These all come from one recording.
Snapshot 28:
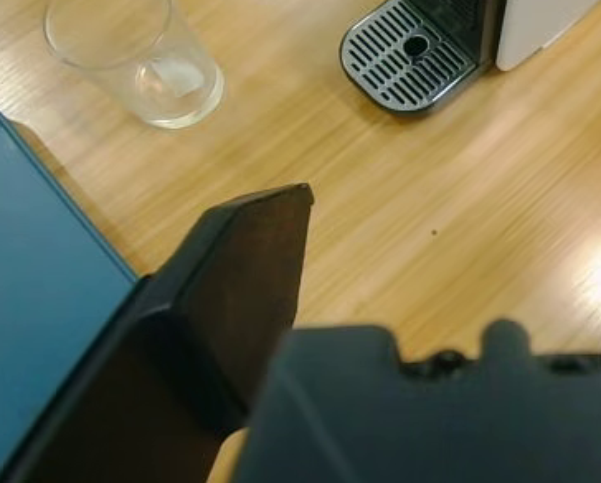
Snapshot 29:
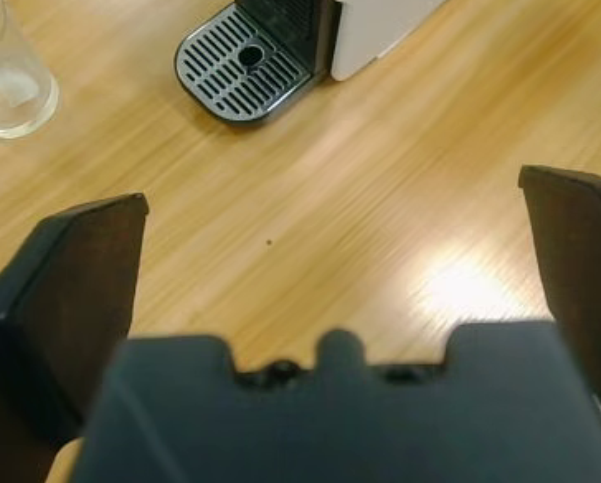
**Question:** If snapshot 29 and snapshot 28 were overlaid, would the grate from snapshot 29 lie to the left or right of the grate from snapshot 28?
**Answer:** left

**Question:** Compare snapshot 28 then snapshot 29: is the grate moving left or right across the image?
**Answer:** left

